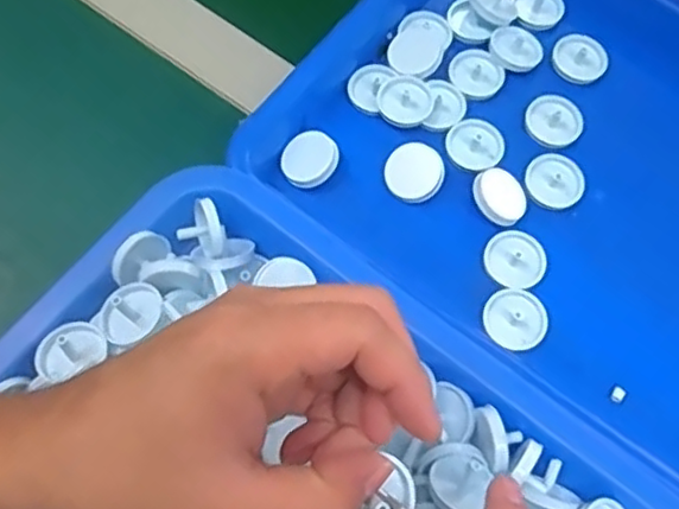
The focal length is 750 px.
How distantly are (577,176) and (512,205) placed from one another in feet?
0.143

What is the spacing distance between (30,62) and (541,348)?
32.9 cm

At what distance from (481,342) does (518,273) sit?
0.042m

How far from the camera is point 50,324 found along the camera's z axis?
13.52 inches

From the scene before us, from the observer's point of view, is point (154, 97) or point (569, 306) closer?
point (569, 306)

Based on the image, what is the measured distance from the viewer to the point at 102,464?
21.9 cm

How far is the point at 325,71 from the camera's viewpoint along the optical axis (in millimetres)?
411

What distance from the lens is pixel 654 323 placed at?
38.0 cm

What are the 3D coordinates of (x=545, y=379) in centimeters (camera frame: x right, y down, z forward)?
(10.0, 6.0, 36.5)

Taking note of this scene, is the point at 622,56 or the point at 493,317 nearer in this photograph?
the point at 493,317

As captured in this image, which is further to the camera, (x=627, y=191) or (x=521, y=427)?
(x=627, y=191)

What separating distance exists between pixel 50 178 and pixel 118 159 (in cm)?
3.7

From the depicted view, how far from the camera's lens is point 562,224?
397mm

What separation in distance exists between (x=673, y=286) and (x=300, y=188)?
0.200m

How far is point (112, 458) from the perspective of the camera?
0.219 meters

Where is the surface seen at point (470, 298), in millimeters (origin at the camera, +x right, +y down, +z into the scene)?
(66, 22, 378)

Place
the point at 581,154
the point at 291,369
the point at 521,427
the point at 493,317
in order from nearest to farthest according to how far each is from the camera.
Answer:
1. the point at 291,369
2. the point at 521,427
3. the point at 493,317
4. the point at 581,154

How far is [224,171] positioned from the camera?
1.229 ft

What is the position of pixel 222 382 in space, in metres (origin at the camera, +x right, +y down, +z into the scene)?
(-0.034, 0.037, 0.217)

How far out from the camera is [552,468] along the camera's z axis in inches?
13.14

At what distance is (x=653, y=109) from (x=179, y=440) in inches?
13.32

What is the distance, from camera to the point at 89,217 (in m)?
0.407

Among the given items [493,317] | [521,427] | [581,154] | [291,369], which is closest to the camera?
[291,369]
